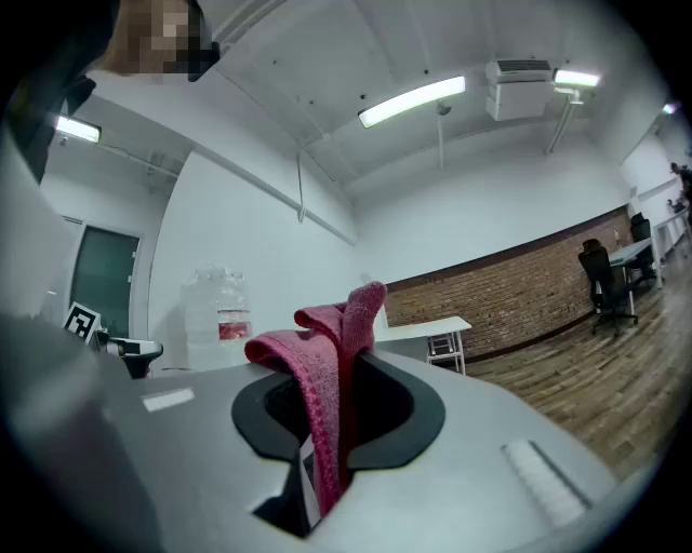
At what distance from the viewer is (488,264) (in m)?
1.989

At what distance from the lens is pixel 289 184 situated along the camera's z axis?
4.616 feet

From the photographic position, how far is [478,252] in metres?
1.987

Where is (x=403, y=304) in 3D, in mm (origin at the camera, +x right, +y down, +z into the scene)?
(960, 550, 2554)

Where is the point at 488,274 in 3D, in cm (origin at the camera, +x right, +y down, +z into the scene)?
(215.2, 6.5, 199.0)

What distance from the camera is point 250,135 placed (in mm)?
1031

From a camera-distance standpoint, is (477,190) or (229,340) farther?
(477,190)

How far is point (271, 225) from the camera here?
1.186m

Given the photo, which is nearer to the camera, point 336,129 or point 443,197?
point 336,129

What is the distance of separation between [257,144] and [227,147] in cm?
36.6

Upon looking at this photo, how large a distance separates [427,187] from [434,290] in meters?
1.686

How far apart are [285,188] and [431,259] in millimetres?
2153

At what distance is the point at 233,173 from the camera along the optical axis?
3.014ft

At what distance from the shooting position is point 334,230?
6.883 ft

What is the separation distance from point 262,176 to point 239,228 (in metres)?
0.513

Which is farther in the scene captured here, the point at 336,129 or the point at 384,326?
the point at 384,326

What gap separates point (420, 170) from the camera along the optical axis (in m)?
2.409
